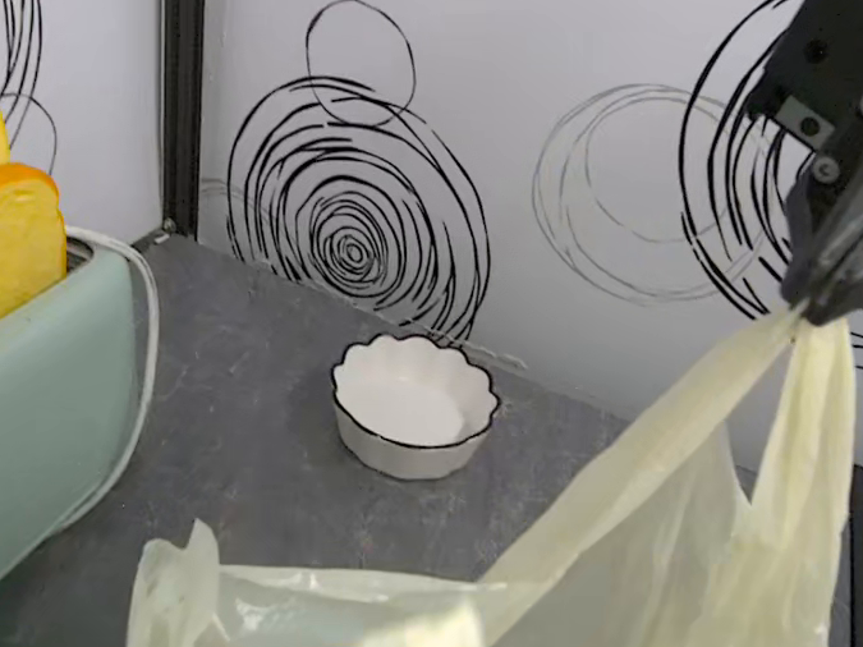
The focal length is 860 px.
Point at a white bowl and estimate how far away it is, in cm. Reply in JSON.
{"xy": [417, 403], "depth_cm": 72.7}
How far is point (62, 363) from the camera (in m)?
0.531
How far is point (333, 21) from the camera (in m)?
0.827
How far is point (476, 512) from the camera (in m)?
0.663
